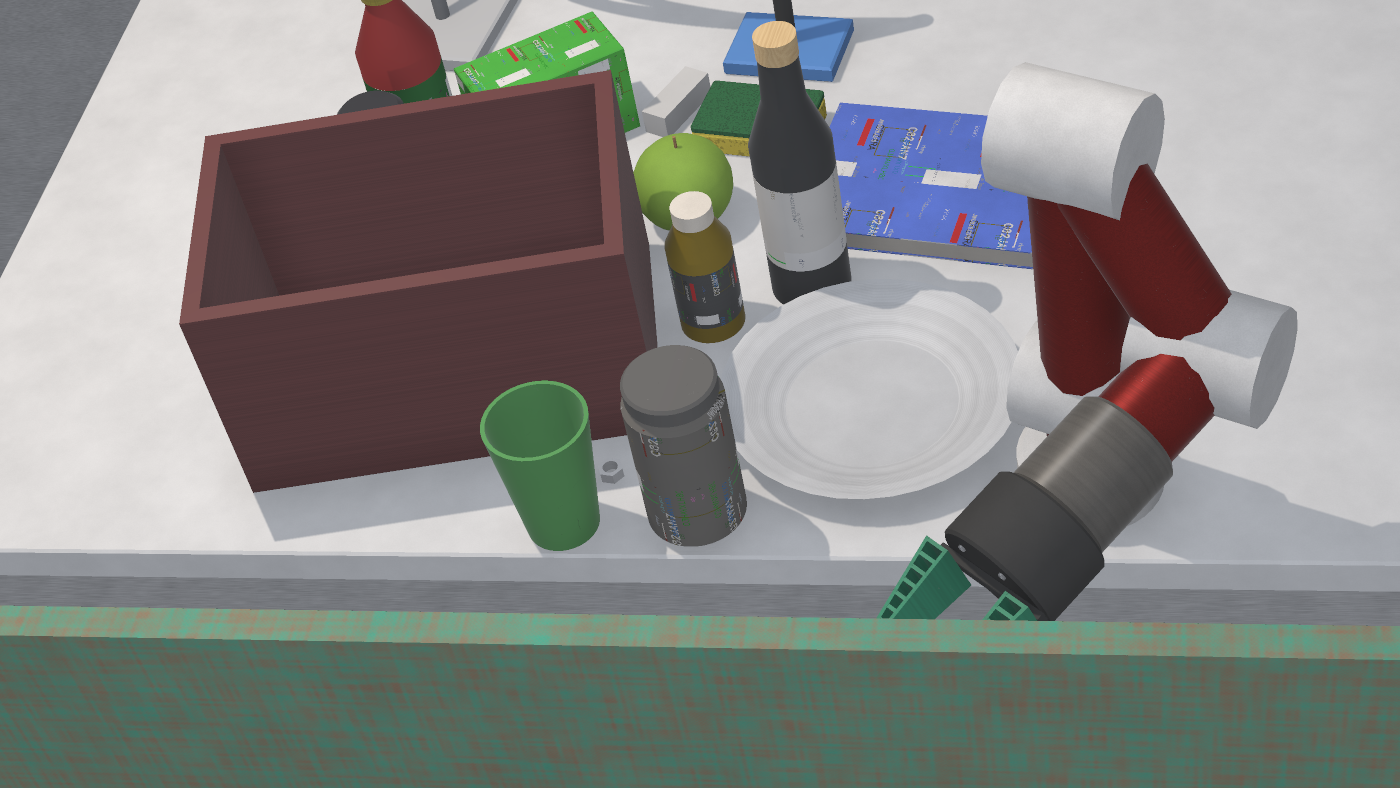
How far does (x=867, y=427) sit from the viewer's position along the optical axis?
1540 millimetres

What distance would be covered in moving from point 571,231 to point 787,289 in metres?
0.178

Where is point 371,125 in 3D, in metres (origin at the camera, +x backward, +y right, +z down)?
(-1.598, -0.237, -0.194)

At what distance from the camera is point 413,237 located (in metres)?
1.676

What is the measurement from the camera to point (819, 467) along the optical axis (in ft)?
4.970

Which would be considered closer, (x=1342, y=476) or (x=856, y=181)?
(x=1342, y=476)

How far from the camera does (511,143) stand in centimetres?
161.9

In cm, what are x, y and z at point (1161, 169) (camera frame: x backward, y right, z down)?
(-168.7, 35.2, -17.1)

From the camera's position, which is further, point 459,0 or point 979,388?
point 459,0

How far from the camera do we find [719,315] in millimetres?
1609

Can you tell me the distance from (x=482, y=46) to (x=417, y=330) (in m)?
0.489

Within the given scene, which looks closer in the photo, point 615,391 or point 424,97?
point 615,391

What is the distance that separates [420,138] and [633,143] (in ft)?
0.804

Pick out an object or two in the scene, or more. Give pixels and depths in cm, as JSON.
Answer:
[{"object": "bottle", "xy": [703, 271], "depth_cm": 157.6}, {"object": "nut", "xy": [609, 466], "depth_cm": 155.2}]

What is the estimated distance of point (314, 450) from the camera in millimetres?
1563

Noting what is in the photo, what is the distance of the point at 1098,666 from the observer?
107.1cm

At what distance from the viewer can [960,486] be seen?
149.5 centimetres

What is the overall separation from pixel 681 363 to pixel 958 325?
9.96 inches
